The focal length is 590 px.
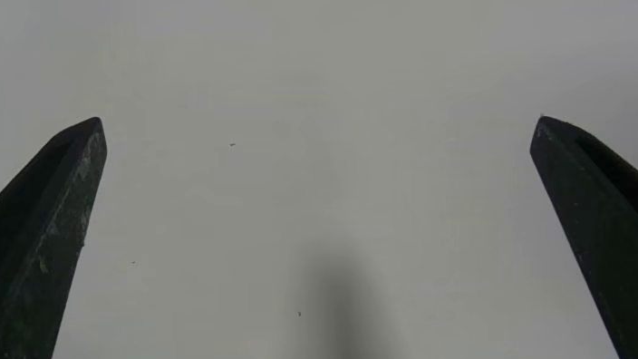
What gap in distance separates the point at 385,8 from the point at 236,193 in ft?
0.456

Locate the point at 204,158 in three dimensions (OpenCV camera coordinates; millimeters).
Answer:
(-47, -9, 233)

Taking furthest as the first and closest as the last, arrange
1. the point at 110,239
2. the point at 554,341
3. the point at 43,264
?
1. the point at 110,239
2. the point at 554,341
3. the point at 43,264

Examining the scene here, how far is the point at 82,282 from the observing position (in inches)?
7.74

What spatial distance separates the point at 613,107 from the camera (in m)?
0.252

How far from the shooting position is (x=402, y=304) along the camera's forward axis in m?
0.193

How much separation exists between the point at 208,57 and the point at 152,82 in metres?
0.030

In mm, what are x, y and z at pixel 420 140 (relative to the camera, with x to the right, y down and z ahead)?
(41, -16, 241)

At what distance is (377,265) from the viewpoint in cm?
20.3

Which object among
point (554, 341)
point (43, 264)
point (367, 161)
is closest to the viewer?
point (43, 264)

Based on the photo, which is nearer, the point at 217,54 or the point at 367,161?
the point at 367,161

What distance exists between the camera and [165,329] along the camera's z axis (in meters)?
0.186

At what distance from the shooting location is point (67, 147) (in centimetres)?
10.5

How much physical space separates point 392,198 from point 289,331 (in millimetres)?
65

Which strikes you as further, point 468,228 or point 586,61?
point 586,61

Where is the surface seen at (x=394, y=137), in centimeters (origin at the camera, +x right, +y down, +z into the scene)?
(3.0, -1.7, 24.1)

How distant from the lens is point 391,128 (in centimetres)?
24.4

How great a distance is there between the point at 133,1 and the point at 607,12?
0.244 metres

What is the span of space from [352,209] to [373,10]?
12.9 centimetres

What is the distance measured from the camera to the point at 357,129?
244 mm

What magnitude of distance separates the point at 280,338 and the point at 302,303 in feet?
0.046

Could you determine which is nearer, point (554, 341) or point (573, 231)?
point (573, 231)

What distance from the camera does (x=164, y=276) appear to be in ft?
0.652
